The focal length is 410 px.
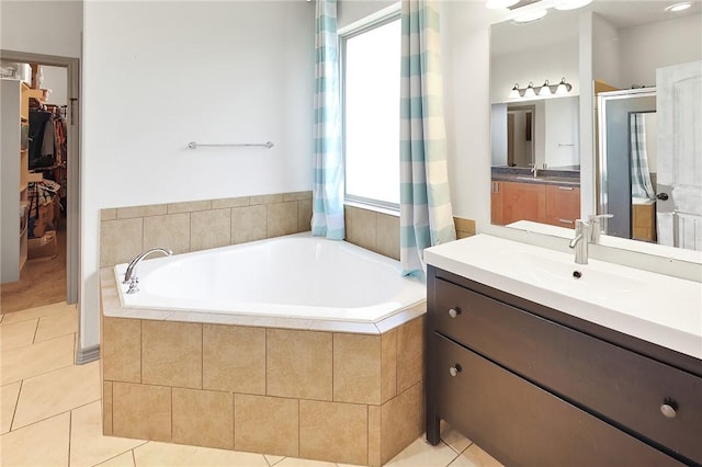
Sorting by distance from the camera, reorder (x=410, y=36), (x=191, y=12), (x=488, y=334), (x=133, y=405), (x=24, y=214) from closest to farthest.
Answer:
(x=488, y=334) < (x=133, y=405) < (x=410, y=36) < (x=191, y=12) < (x=24, y=214)

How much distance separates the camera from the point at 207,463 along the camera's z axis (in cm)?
168

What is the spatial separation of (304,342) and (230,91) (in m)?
1.92

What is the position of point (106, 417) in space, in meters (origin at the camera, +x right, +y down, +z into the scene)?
(-1.07, 0.81, 1.82)

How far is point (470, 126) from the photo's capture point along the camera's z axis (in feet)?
6.91

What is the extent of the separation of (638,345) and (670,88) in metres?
0.95

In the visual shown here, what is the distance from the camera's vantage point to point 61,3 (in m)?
2.80

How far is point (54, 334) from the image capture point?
9.33ft

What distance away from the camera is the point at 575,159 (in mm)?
1721

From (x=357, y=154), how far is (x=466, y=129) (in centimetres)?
112

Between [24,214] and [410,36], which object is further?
[24,214]

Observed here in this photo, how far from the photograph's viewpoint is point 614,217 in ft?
5.34

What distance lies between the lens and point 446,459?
1719 millimetres

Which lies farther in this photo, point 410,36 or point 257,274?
point 257,274

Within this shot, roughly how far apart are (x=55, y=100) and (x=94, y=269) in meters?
4.87

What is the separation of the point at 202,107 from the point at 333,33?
1.05 metres

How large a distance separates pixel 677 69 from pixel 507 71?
0.66 metres

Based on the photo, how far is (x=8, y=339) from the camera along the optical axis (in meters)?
2.76

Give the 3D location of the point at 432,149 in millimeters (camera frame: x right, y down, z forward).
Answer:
(408, -419, 2064)

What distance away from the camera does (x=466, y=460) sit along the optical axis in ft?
5.64

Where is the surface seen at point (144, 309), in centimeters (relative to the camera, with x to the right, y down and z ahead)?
(-89, 33, 178)

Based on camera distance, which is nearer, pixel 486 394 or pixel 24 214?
pixel 486 394

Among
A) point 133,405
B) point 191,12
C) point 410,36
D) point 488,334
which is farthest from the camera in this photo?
point 191,12
